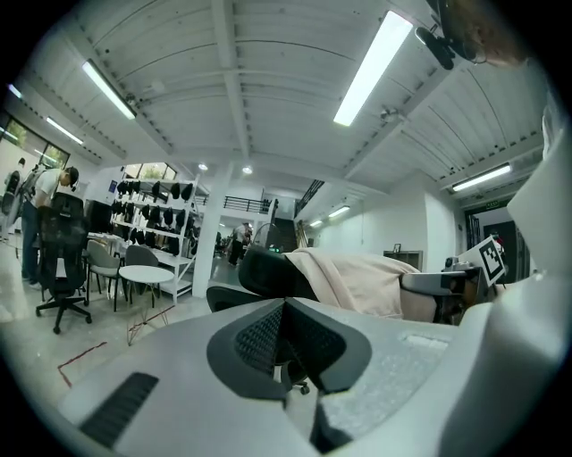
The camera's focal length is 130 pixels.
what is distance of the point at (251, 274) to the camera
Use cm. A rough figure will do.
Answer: 36
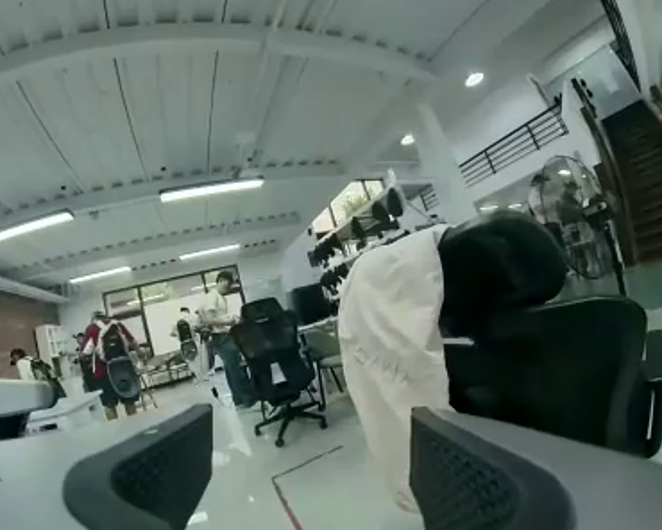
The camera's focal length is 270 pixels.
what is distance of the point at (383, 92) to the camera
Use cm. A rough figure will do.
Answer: 266
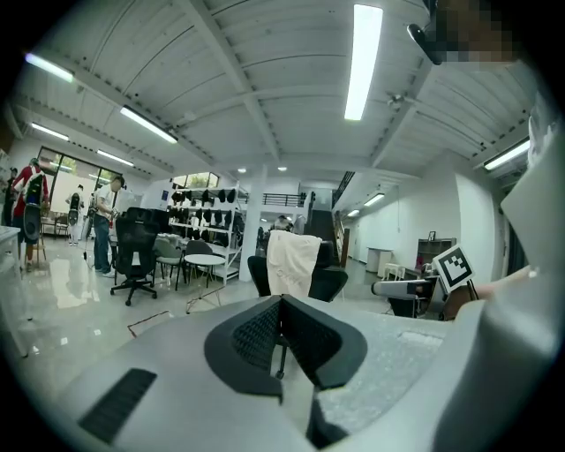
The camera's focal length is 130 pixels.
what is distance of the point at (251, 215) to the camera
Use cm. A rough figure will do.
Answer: 283
